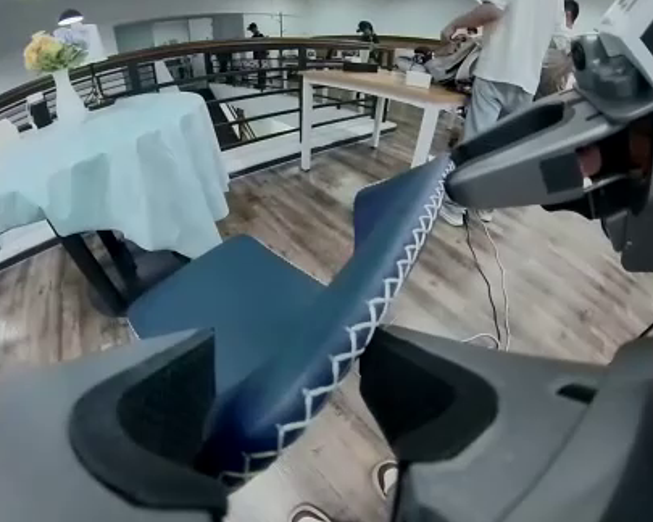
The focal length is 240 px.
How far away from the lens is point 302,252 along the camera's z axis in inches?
48.58

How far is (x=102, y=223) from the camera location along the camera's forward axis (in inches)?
16.19

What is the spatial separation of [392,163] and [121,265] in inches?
85.99

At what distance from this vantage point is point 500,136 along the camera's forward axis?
156 mm

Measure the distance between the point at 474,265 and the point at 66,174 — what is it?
5.376 ft

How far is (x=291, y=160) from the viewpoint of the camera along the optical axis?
194.6 centimetres

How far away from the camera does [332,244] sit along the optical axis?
1290 mm

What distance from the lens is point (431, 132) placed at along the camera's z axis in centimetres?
101.7

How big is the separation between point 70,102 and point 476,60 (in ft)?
6.022

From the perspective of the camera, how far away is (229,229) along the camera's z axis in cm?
129.3

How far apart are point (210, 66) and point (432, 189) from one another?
741.9 cm

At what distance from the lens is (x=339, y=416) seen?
2.538 ft

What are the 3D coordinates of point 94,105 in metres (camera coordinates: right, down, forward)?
(-0.998, -0.642, 0.622)

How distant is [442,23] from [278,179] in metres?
5.220

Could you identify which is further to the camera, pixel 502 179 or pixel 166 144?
pixel 166 144

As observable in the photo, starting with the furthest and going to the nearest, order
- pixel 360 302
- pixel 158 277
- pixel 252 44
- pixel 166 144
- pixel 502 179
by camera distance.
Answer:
1. pixel 252 44
2. pixel 158 277
3. pixel 166 144
4. pixel 502 179
5. pixel 360 302

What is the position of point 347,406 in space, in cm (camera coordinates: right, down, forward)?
(8.0, 49.4, 79.7)

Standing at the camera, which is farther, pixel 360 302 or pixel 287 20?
pixel 287 20

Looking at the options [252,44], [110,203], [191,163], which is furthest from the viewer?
[252,44]

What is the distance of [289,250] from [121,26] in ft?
20.729

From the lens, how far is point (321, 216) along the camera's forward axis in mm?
1444

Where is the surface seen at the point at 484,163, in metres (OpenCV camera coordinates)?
(0.088, -0.049, 0.117)

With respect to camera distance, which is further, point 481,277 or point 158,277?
point 481,277
